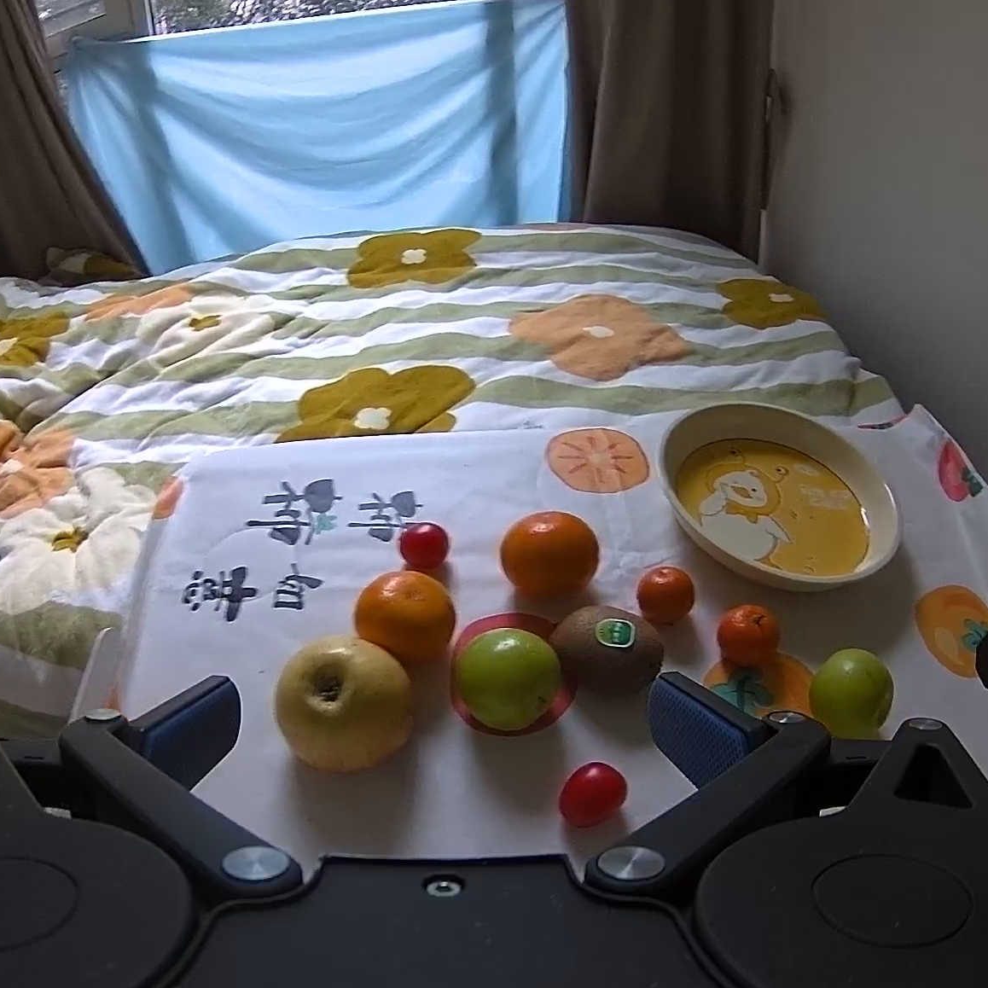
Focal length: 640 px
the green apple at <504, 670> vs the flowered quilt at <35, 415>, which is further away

flowered quilt

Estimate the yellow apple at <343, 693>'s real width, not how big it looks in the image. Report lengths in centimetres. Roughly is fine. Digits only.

7

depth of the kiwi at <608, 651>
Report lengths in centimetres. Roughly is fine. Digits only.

33

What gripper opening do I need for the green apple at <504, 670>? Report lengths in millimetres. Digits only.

52

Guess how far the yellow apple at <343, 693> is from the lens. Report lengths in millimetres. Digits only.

295

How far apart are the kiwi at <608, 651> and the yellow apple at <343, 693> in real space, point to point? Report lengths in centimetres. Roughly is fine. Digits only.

14

